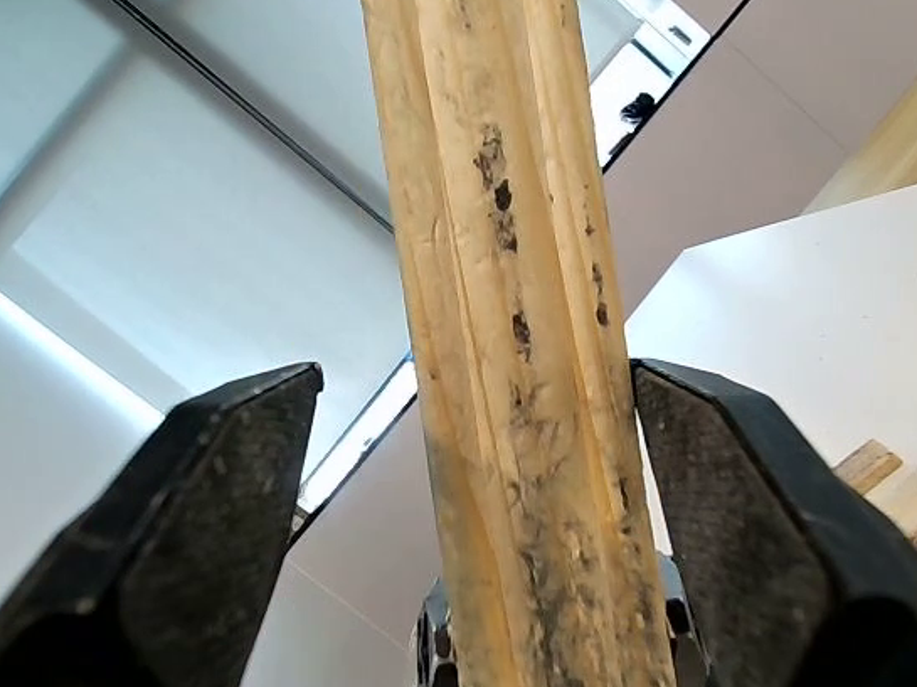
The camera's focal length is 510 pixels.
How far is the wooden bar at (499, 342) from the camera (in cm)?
9.4
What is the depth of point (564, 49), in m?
0.098
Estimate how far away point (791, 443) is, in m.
0.063
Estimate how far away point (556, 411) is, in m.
0.088
